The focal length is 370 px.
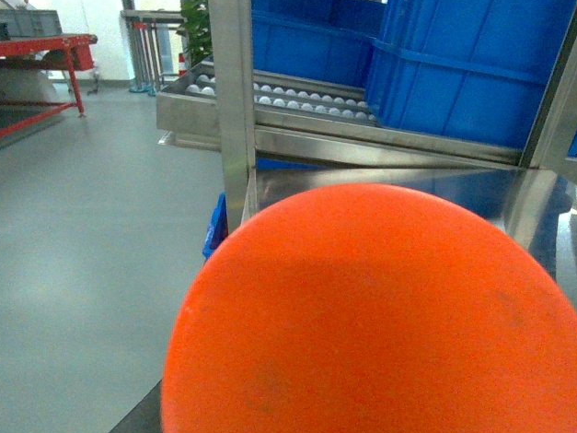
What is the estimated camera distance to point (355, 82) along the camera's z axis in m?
1.226

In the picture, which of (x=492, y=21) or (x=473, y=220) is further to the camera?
(x=492, y=21)

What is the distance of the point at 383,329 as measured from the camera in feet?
0.218

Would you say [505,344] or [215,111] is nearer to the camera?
[505,344]

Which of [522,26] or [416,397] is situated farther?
[522,26]

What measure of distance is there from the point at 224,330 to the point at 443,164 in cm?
78.1

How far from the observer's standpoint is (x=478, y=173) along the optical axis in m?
0.737

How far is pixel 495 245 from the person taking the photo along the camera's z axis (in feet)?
0.245

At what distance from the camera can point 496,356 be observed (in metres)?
0.064

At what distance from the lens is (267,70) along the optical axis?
3.890ft

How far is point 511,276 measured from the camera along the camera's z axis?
2.79 inches

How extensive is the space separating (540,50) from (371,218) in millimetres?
874

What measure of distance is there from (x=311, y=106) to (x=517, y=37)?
1.598 feet

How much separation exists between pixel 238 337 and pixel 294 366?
1.1 centimetres

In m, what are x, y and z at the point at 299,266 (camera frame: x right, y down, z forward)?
(0.002, 0.010, 0.072)

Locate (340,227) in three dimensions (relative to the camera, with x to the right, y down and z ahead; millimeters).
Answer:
(11, 2, 76)

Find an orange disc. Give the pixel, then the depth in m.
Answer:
(380,318), 0.067 m

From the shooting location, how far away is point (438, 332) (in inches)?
2.60
